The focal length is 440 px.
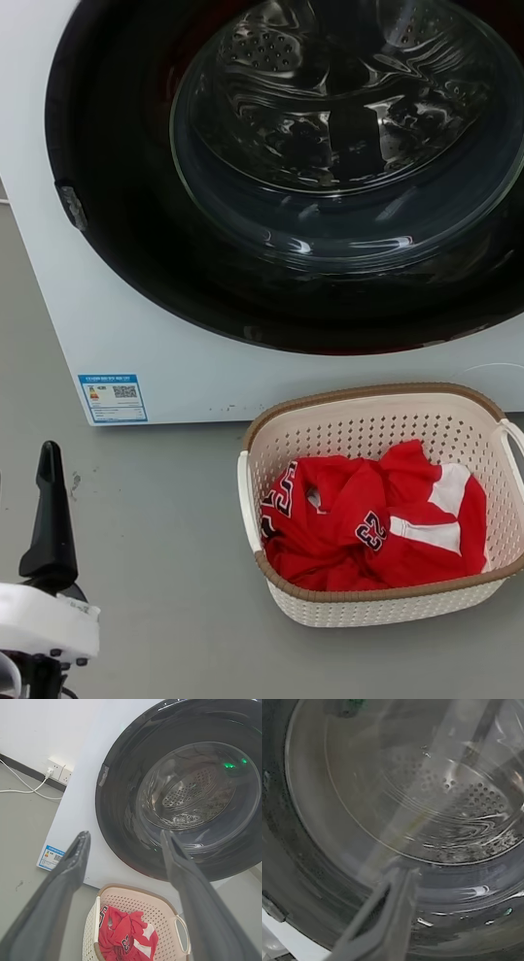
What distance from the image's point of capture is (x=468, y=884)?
54.6cm

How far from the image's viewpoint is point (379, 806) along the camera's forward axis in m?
0.544

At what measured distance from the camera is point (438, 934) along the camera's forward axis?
0.550m

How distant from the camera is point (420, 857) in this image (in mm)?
564

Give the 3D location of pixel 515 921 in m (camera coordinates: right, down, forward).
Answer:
(0.143, 0.108, 0.501)

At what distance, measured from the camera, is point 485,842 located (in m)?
0.529

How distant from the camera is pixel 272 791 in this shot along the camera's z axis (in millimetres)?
520

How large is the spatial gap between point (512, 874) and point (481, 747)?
151mm

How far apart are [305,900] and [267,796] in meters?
0.135

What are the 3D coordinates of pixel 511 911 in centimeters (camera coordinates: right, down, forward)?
(13.9, 9.6, 50.2)

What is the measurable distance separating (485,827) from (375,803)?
13.3 centimetres

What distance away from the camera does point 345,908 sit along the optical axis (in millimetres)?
567

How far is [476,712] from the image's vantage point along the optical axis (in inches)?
17.71

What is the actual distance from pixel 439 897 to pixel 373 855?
0.319 ft

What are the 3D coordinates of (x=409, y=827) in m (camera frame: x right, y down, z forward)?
(0.021, -0.003, 0.549)

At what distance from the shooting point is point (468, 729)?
467mm
